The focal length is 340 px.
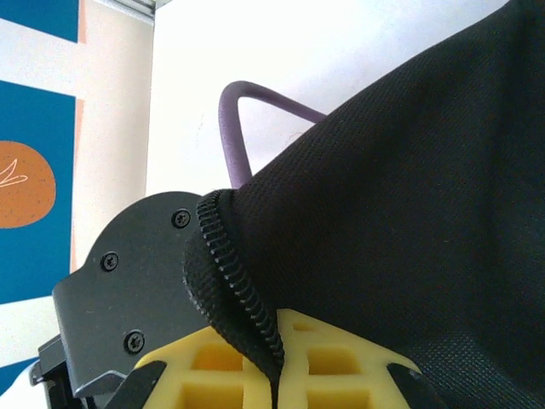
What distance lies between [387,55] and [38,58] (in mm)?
641

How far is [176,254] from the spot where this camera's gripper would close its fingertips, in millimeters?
37

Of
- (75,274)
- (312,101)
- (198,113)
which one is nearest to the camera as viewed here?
(75,274)

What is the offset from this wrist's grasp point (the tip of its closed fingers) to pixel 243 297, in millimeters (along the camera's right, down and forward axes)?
(-7, -14, -22)

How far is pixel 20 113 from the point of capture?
621 mm

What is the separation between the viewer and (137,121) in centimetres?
79.1

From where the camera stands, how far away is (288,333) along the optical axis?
75 mm

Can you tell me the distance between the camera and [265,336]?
7.2cm

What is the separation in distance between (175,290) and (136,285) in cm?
1.3

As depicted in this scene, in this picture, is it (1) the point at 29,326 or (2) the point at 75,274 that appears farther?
(1) the point at 29,326

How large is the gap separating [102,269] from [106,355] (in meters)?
0.026

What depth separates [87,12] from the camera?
0.692 metres

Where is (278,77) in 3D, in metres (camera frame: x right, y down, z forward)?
(0.011, -0.186, 0.491)

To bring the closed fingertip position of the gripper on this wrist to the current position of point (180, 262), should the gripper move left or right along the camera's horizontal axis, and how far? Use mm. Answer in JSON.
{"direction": "left", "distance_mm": 29}

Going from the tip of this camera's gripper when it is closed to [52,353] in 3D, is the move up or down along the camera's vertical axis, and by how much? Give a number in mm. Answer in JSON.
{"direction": "down", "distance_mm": 46}

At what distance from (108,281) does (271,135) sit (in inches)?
16.38

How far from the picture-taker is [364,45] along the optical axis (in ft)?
1.315

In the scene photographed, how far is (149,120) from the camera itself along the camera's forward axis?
2.671 feet

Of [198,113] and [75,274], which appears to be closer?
[75,274]

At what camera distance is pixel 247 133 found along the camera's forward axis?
0.531m

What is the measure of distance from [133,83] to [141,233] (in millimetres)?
782

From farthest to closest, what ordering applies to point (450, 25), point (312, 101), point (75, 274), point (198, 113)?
point (198, 113)
point (312, 101)
point (450, 25)
point (75, 274)

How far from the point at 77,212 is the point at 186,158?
278 millimetres

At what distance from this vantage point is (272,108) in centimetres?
49.6

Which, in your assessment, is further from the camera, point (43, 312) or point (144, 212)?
point (43, 312)

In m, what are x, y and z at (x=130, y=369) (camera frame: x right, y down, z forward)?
(-0.040, 0.047, 0.094)

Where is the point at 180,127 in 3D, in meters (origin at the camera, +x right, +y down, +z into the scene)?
(-0.177, -0.152, 0.657)
